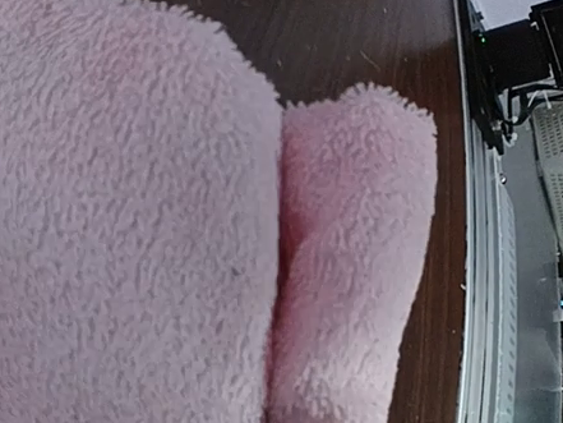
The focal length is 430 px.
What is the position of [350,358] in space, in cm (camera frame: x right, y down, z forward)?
(1.2, 2.6, 7.2)

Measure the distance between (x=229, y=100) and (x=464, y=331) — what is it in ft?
0.666

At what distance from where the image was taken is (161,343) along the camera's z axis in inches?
2.57

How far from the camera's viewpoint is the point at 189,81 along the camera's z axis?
2.86 inches

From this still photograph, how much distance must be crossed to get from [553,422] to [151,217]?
63.8 cm

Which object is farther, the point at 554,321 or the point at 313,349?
the point at 554,321

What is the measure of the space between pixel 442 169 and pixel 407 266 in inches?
6.95

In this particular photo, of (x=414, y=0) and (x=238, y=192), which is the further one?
(x=414, y=0)

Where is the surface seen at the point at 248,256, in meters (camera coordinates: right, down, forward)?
(-0.006, 0.008, 0.077)

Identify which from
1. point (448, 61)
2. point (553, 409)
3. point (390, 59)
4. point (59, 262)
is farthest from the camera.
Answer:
point (553, 409)

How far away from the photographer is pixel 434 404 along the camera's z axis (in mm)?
178

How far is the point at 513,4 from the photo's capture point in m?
0.515

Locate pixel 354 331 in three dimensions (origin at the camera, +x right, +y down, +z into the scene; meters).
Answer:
(0.013, 0.021, 0.073)

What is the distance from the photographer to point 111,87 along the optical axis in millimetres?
66

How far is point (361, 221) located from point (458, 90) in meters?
0.280

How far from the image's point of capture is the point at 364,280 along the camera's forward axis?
76 millimetres

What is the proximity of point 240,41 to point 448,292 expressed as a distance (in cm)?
16.3

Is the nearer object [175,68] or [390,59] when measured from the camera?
[175,68]

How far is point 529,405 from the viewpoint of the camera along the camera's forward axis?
341mm

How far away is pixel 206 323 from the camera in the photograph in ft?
0.230

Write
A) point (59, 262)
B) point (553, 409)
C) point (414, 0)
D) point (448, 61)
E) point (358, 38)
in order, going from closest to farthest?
point (59, 262) < point (358, 38) < point (414, 0) < point (448, 61) < point (553, 409)

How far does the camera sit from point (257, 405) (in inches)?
2.87

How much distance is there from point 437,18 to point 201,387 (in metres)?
0.344
